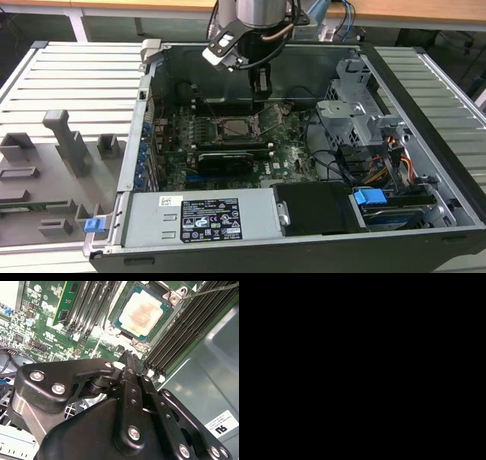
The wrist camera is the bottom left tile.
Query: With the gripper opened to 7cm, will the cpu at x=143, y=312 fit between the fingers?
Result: yes
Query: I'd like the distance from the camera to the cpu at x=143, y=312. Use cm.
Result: 17.7cm
